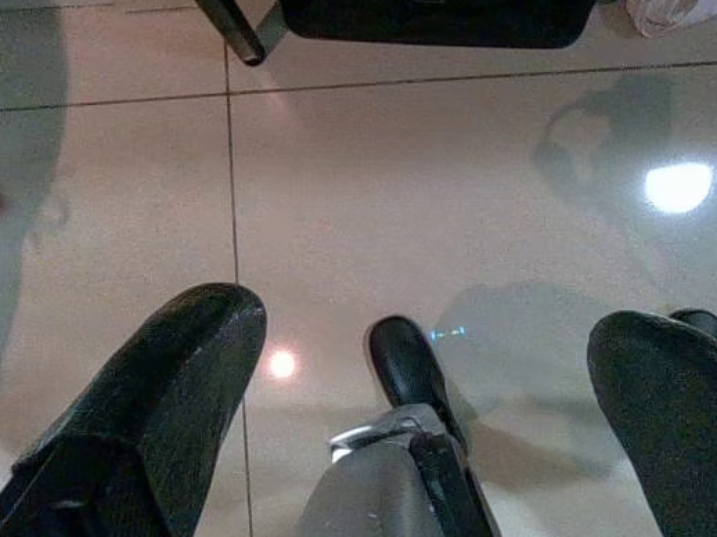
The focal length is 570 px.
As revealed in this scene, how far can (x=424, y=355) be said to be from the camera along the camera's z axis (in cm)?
64.0

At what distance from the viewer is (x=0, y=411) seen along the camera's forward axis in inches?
28.24

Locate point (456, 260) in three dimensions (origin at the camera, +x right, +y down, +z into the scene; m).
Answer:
(0.114, -0.007, 0.654)

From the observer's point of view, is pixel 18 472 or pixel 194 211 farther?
pixel 194 211

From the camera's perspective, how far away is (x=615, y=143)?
62.9 cm

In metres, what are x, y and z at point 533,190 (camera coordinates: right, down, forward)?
(0.202, -0.089, 0.641)

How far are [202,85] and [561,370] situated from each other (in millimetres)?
538

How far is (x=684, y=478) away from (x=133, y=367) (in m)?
0.077

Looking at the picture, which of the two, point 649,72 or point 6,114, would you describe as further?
point 6,114

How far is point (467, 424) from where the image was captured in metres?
0.657

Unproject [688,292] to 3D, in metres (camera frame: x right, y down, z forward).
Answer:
(0.378, 0.028, 0.625)

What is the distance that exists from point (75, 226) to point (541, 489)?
2.115ft

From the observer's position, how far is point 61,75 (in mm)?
692

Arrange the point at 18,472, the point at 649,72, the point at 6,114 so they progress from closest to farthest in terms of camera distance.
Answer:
the point at 18,472
the point at 649,72
the point at 6,114

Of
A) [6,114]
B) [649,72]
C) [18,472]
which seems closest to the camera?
[18,472]

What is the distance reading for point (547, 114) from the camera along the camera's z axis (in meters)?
0.635

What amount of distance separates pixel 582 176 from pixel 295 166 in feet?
1.088

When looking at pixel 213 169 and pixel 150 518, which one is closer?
pixel 150 518

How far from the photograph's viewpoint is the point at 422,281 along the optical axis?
2.162ft

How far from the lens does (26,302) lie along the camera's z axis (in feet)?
2.319

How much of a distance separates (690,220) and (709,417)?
0.648 m

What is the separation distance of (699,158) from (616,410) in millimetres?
642

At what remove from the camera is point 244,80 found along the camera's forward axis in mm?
670
